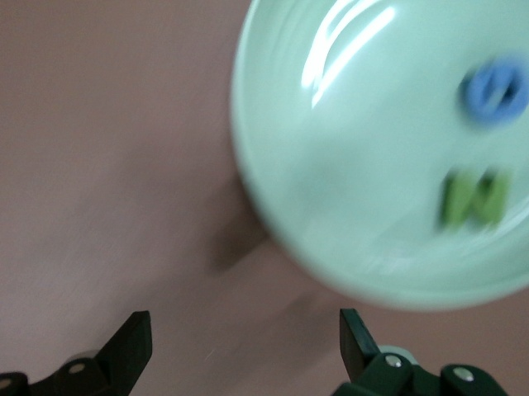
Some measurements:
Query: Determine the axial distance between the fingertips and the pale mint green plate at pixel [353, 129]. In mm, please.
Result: 12 mm
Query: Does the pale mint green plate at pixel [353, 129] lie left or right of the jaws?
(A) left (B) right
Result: (B)
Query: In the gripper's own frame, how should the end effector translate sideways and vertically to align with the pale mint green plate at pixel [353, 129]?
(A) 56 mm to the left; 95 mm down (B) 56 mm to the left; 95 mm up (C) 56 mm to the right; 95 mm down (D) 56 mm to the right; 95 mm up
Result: (D)
